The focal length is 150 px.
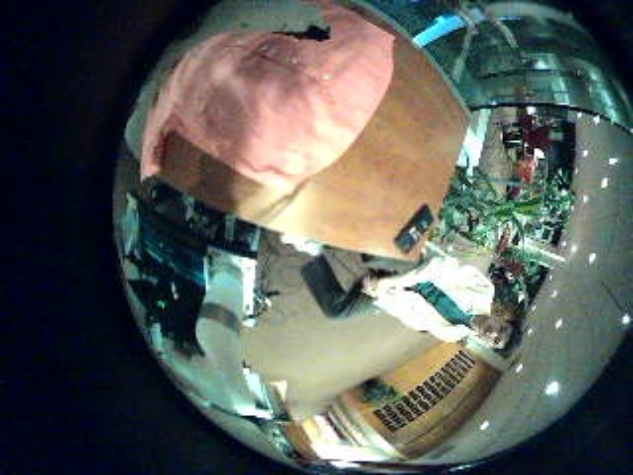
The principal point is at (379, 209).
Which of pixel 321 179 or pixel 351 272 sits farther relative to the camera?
pixel 351 272

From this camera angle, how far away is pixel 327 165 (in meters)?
0.277

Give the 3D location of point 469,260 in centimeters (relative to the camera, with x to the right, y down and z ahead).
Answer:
(173.9, 98.8, 251.4)

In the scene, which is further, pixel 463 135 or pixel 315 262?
pixel 315 262

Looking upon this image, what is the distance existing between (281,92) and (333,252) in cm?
100.1

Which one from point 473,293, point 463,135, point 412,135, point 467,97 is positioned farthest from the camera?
point 467,97

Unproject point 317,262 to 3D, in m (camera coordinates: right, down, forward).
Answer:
(-0.382, 0.325, 0.839)

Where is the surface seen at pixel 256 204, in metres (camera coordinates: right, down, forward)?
(-0.227, -0.008, 0.222)

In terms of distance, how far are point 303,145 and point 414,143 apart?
27.7cm

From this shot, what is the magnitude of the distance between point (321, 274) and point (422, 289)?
0.581 meters

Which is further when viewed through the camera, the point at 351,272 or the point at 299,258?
the point at 351,272

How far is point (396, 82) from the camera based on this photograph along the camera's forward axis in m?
0.302

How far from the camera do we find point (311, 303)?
113.6 centimetres

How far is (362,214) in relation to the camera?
1.141 feet

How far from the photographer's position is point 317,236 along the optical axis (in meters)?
0.301

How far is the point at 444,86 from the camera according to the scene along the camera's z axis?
0.385 metres

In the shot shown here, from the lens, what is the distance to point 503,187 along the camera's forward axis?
2908 mm

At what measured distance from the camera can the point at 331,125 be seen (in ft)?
0.852

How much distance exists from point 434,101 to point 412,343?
4.096 meters

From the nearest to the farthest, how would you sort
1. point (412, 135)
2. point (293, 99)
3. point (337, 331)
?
point (293, 99) → point (412, 135) → point (337, 331)

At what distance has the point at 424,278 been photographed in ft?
1.988

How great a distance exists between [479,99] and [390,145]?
1.175 metres

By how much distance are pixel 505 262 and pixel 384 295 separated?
59.96 inches
